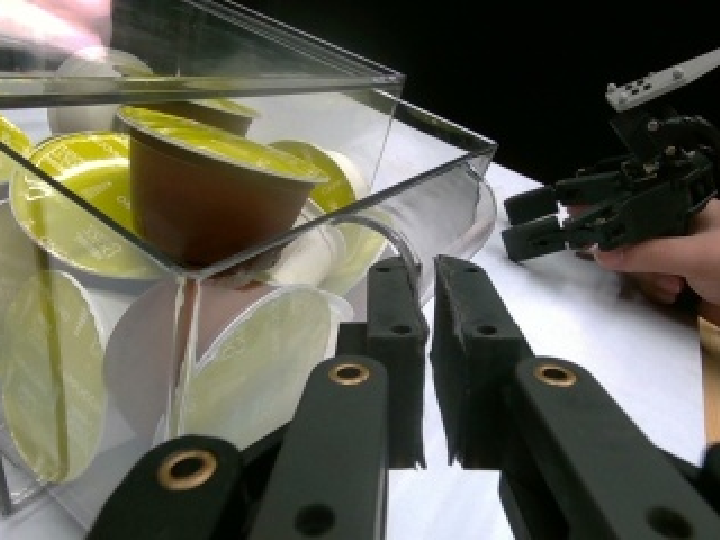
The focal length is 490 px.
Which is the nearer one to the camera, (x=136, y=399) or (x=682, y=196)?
(x=136, y=399)

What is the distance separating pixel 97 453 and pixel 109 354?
1.02 inches

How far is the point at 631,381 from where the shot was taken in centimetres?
26.6

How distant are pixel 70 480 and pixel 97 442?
1.9 centimetres

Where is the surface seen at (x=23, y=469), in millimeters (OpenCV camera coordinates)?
(-89, 53, 131)

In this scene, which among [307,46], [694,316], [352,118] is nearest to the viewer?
[352,118]

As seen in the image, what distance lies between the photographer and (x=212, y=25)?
0.23 m

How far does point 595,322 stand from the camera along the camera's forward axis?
311 millimetres

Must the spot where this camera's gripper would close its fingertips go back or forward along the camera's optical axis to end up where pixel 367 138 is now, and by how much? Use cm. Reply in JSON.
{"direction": "forward", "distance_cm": 8.6}

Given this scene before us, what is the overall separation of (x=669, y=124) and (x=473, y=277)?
26.9 centimetres

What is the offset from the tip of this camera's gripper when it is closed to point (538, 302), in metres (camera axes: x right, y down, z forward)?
(0.103, 0.014, 0.200)

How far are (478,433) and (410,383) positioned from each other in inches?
0.55

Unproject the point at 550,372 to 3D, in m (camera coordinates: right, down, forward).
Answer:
(0.028, 0.015, 0.071)

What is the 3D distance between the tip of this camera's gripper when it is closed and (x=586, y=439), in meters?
0.06

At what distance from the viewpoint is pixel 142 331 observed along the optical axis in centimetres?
7.4

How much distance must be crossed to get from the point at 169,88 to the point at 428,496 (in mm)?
151

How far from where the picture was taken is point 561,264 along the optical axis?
37.4cm

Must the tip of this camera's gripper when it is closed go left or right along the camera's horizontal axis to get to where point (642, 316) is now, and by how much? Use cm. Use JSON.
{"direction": "right", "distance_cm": 18.8}

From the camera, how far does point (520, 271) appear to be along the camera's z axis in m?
0.34

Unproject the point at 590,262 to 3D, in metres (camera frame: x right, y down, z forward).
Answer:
(0.189, -0.006, 0.393)

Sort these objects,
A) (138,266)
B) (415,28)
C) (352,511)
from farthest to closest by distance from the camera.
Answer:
(415,28), (138,266), (352,511)

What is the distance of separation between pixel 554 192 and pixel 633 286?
97 mm

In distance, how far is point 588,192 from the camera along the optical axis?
1.211ft

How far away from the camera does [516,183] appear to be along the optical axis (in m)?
0.52

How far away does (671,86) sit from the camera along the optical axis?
29.0cm

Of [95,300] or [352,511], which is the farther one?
[95,300]

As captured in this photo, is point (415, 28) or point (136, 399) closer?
point (136, 399)
